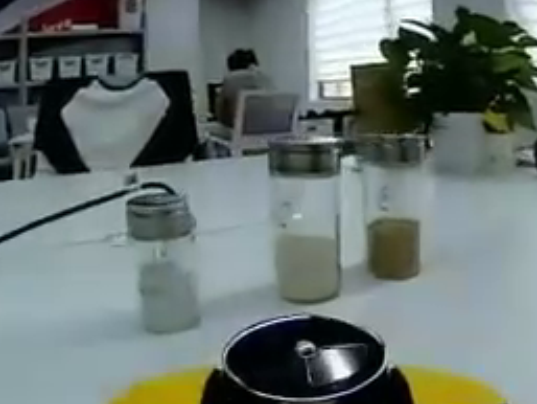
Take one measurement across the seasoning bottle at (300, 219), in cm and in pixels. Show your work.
Physical span ≈ 5.0 cm
Edges: (272, 219), (339, 219)
Apparent span = 339 - 272 = 67 px
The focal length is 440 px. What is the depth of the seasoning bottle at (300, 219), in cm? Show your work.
Depth = focal length × physical span / apparent span = 440 × 5.0 / 67 = 32.8 cm
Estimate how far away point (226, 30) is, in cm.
528.6
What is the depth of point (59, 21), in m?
4.276
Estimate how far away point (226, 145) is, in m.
2.718
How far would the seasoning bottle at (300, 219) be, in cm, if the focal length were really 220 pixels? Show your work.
Depth = focal length × physical span / apparent span = 220 × 5.0 / 67 = 16.4 cm
